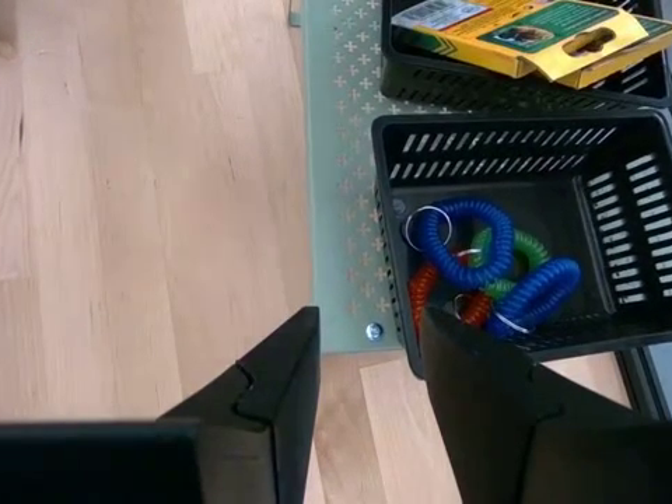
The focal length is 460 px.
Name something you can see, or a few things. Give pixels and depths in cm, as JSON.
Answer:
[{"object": "yellow-green card boxes", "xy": [531, 35], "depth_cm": 22.6}, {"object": "pale green perforated metal riser", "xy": [342, 168], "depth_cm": 24.8}]

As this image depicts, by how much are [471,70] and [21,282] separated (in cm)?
35.0

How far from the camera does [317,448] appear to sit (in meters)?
0.358

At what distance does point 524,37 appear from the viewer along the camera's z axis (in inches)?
8.92

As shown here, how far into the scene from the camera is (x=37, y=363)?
1.101 feet

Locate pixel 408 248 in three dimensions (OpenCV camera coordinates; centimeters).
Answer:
(3.8, -0.2, 24.3)

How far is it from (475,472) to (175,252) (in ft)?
1.098

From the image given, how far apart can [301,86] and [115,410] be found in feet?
1.042

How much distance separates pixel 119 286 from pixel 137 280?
1.4 cm

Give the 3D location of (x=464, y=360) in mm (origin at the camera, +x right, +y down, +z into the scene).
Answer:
(23, 19, 81)

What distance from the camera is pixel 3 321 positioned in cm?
33.8

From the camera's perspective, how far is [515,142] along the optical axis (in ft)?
0.747

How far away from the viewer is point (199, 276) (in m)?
0.371

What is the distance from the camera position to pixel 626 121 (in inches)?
8.87

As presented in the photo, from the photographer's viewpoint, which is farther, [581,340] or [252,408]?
[581,340]

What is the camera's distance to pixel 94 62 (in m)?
0.396

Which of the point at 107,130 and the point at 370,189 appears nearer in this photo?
the point at 370,189
